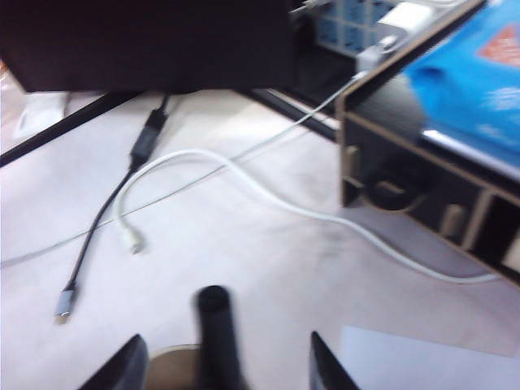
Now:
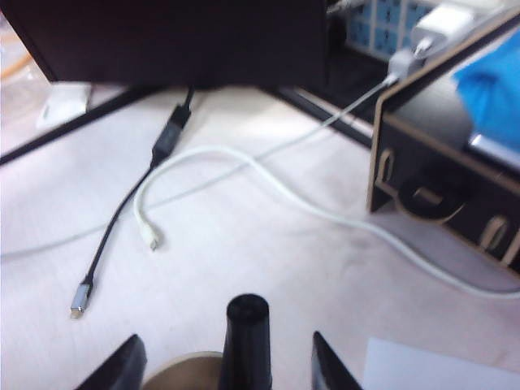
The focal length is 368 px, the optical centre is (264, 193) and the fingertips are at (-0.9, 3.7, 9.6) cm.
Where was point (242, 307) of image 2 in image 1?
[208, 297]
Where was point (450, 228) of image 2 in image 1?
[413, 218]
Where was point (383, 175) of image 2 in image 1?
[351, 169]
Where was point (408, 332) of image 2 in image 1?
[381, 319]
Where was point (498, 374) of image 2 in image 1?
[465, 355]
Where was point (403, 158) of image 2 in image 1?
[367, 153]
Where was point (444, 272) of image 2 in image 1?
[412, 260]
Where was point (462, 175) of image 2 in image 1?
[420, 165]
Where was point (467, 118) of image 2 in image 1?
[423, 110]
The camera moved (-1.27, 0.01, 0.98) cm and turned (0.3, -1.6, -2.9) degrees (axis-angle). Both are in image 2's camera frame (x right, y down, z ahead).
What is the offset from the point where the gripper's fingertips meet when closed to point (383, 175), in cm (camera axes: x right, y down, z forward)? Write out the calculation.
In image 1: (351, 169)
Lens distortion: small
Without the rotation = (351, 169) rotated by (-0.3, 1.6, 2.9) degrees = (363, 175)
Disparity in x = 363 - 383 = -20 px
Pixels from centre = 363 - 264 = 99 px
Depth = (focal length × move right - pixels from centre × move ahead) / disparity = (368 × (-1.27) - 99 × 0.98) / (-20) = (-467.36 - 97.02) / (-20) = -564.38 / (-20) = 28.2 cm
Right of the camera = (x - centre x) × depth / focal length = (383 - 264) × 28.2 / 368 = 9.1 cm
Down from the camera = (y - centre y) × depth / focal length = (175 - 193) × 28.2 / 368 = -1.4 cm
From the fingertips = (right, down, depth) - fingertips = (9.1, -1.4, 28.2) - (-0.9, 3.7, 9.6) = (10.0, -5.1, 18.6) cm
Between the fingers? no
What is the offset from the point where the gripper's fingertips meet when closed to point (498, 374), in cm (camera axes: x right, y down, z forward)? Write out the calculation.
In image 1: (465, 355)
Lens distortion: small
Without the rotation = (465, 355) rotated by (-0.3, 1.6, 2.9) degrees = (470, 370)
Disparity in x = 470 - 498 = -28 px
Pixels from centre = 470 - 264 = 206 px
Depth = (focal length × move right - pixels from centre × move ahead) / disparity = (368 × (-1.27) - 206 × 0.98) / (-28) = (-467.36 - 201.88) / (-28) = -669.24 / (-28) = 23.9 cm
Right of the camera = (x - centre x) × depth / focal length = (498 - 264) × 23.9 / 368 = 15.2 cm
Down from the camera = (y - centre y) × depth / focal length = (374 - 193) × 23.9 / 368 = 11.8 cm
From the fingertips = (right, down, depth) - fingertips = (15.2, 11.8, 23.9) - (-0.9, 3.7, 9.6) = (16.1, 8.1, 14.3) cm
Between the fingers? no
